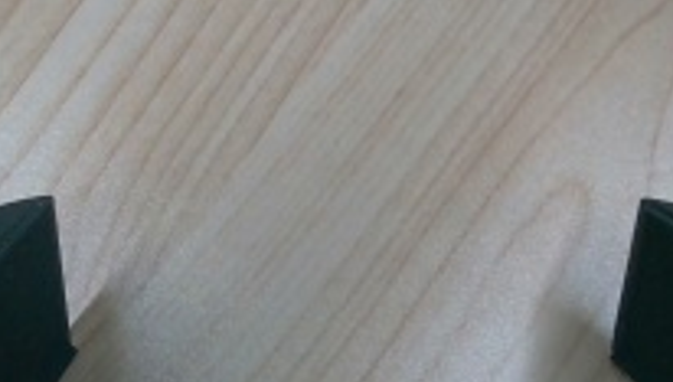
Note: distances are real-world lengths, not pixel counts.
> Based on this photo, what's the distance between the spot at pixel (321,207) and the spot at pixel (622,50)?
6.3 centimetres
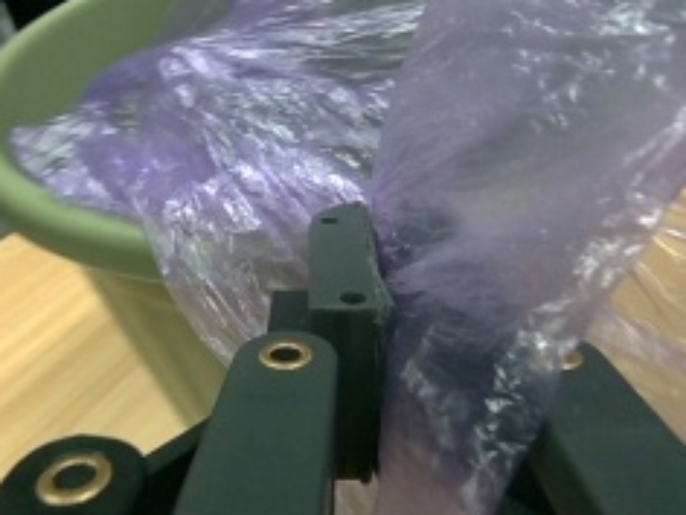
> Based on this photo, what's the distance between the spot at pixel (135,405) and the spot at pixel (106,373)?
3.3 centimetres
